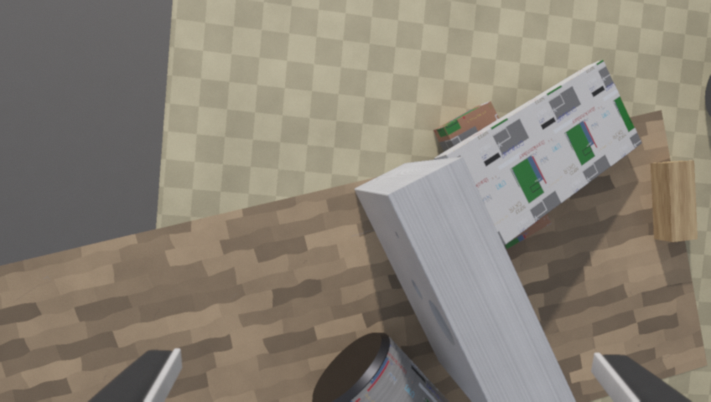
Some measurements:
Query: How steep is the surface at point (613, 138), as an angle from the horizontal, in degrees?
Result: around 16°
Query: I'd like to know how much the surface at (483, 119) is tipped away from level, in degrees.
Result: around 0°
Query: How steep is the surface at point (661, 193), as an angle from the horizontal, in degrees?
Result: around 90°
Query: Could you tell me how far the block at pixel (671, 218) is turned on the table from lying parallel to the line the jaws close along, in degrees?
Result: around 84°
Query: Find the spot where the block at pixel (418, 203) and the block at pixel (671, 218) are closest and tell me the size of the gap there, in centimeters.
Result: around 17 centimeters
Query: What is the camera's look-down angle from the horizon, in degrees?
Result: around 82°
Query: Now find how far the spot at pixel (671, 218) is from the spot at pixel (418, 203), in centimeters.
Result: around 26 centimeters
